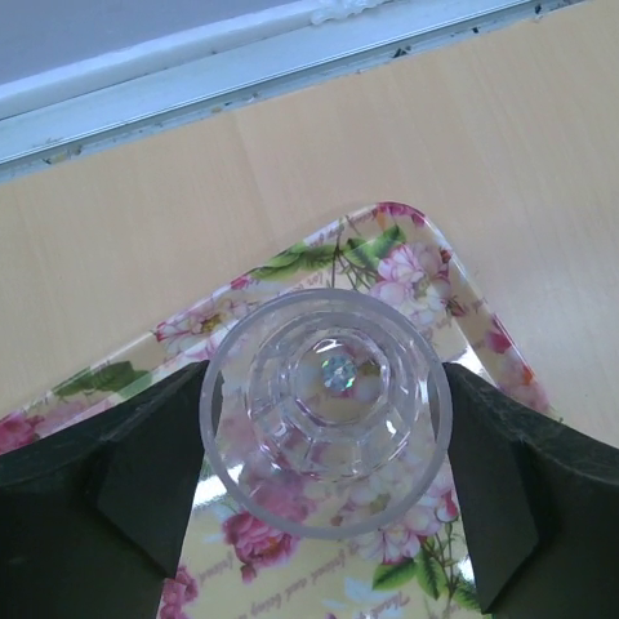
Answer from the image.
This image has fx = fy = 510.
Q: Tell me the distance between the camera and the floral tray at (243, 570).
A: Roughly 7.6 inches from the viewpoint.
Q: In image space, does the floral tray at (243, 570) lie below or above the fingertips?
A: The floral tray at (243, 570) appears below the fingertips in the picture.
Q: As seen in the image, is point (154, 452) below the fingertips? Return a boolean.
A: True.
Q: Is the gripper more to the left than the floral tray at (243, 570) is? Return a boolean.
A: False
